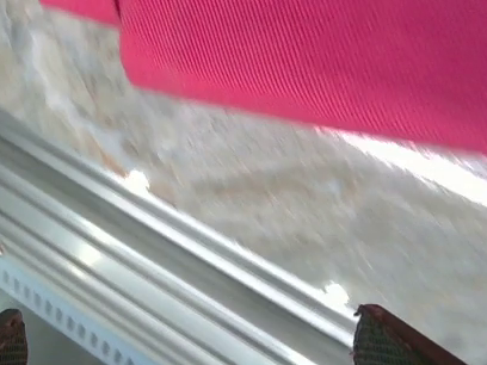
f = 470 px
- how far ahead along the gripper direction is the pants at column 332, row 5
a. 16.7 centimetres b. 1.7 centimetres c. 7.8 centimetres d. 3.7 centimetres
- c.
- Before approaching the pants at column 332, row 5, how far must I move horizontally and vertically to be lined up?
a. left 4.4 centimetres and up 5.4 centimetres b. left 4.4 centimetres and down 5.4 centimetres c. right 4.4 centimetres and down 5.4 centimetres d. right 4.4 centimetres and up 5.4 centimetres
- d.
- quick check: the shiny metal rail at column 153, row 243 left or right of the tool tip
a. left b. right
- a.
- Find the distance between the shiny metal rail at column 153, row 243 and the camera.
a. 27.0 centimetres b. 7.5 centimetres c. 14.3 centimetres d. 51.2 centimetres
- a.
